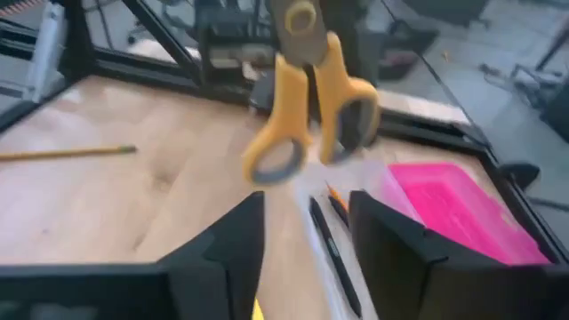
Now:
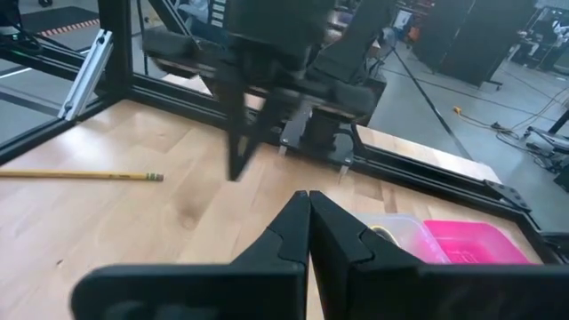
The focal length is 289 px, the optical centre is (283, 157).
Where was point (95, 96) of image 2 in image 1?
[59, 74]
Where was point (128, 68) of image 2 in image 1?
[88, 42]
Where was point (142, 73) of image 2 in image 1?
[105, 46]
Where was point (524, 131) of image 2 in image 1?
[511, 70]
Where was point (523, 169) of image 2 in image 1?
[510, 109]
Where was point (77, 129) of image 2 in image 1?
[46, 110]
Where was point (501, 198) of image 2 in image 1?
[465, 137]
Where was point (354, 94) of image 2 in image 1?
moved
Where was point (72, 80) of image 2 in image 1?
[33, 61]
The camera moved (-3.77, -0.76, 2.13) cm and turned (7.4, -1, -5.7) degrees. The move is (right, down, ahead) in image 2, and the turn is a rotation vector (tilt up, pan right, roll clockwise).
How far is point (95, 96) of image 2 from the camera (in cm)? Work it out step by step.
Same point in image 1: (59, 74)
Lens distortion: small
With the camera's turn undone = (59, 74) rotated by (-7.4, 1, 5.7) degrees = (81, 94)
Shift in x = 81 − 95 = -14 px
Pixels from centre = 81 − 283 = -202 px
Depth = (focal length × move right − pixels from centre × move ahead) / shift = (289 × (-3.77) − (-202) × 2.13) / (-14) = (-1089.53 − (-430.26)) / (-14) = -659.27 / (-14) = 47.1 cm
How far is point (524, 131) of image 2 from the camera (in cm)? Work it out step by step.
Same point in image 1: (511, 70)
Lens distortion: small
With the camera's turn undone = (511, 70) rotated by (-7.4, 1, 5.7) degrees = (519, 131)
Shift in x = 519 − 524 = -5 px, too small to triangulate
Depth by eye ≈ 357.5 cm
